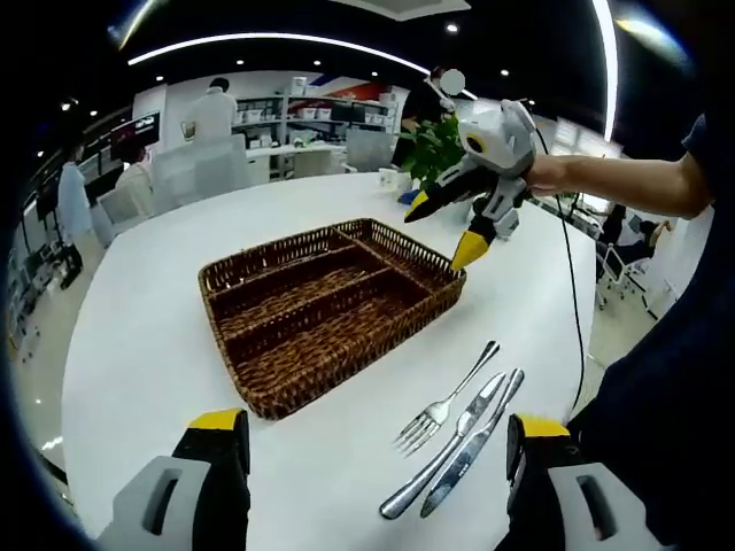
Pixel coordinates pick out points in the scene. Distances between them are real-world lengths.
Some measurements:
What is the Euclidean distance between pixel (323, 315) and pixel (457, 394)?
7.5 inches
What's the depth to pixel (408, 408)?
9.2 inches
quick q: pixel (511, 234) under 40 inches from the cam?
yes
